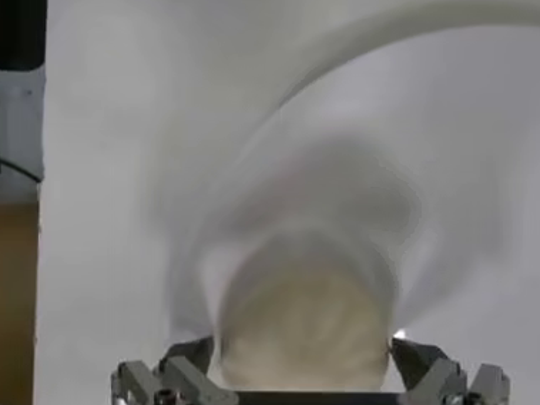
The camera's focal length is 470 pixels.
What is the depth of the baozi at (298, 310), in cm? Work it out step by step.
Physical size: about 8.6 cm
Edge pixels: (221, 309), (392, 312)
Size in pixels = sqrt((392 - 221)^2 + (312 - 309)^2) = 171 px
Depth = focal length * physical size / size in pixels = 470 * 8.6 / 171 = 23.6 cm
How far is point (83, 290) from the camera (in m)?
0.246
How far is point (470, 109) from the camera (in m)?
0.220
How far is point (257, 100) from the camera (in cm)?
23.9
